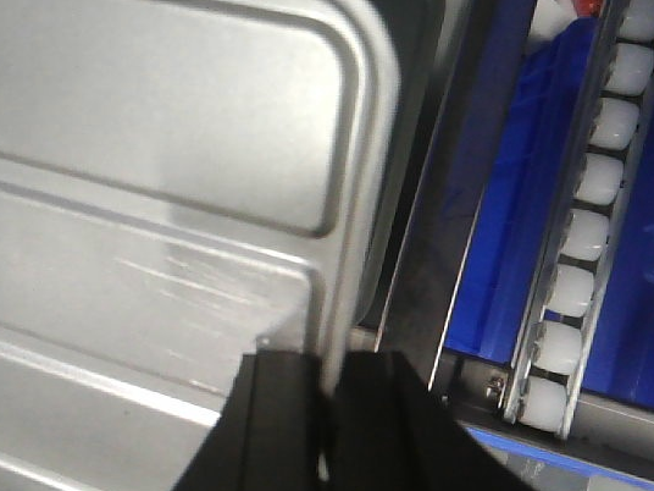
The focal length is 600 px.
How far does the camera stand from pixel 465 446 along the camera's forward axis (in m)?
0.082

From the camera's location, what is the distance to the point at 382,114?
115mm

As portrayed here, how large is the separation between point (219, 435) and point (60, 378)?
8.1 cm

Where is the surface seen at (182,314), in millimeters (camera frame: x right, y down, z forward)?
(-33, 16, 136)

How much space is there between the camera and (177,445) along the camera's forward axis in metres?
0.146

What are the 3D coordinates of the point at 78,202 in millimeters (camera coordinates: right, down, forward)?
(-56, -10, 135)

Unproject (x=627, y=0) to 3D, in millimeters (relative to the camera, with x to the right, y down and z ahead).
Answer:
(199, -163, 404)

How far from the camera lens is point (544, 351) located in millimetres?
363

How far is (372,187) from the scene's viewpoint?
4.67 inches

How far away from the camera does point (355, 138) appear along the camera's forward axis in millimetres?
118

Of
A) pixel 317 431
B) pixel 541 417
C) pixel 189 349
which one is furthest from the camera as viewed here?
pixel 541 417

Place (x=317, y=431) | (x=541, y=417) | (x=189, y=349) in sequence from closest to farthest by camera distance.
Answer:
(x=317, y=431) < (x=189, y=349) < (x=541, y=417)

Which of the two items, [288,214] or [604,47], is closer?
[288,214]

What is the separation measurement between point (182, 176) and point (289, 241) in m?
0.027

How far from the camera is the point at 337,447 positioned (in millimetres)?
86

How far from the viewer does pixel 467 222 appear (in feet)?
1.138

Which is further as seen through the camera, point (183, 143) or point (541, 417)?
point (541, 417)

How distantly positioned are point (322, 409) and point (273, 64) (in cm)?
6.5

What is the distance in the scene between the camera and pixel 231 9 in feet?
0.378

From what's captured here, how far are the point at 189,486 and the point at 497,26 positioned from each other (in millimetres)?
366

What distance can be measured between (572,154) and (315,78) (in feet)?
1.055

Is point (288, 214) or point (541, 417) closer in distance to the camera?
point (288, 214)

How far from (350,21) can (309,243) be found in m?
0.043
